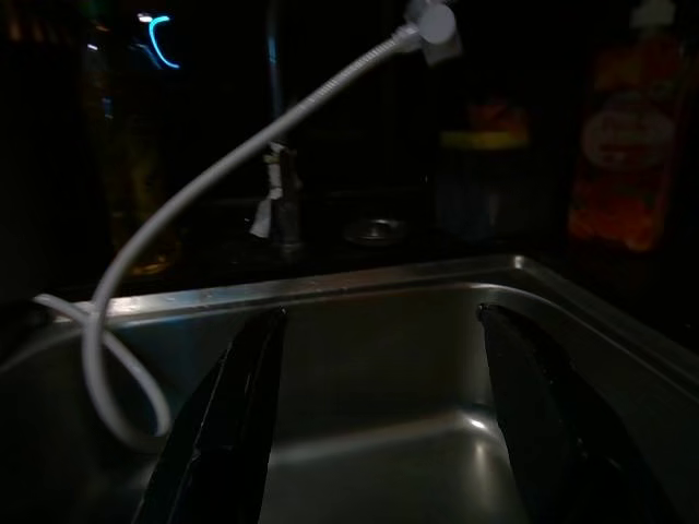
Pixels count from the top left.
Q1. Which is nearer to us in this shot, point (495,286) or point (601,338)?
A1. point (601,338)

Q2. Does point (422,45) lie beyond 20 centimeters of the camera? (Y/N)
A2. Y

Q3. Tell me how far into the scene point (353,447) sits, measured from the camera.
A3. 49.2 centimeters

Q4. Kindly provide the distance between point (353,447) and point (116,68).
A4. 44.9 centimeters

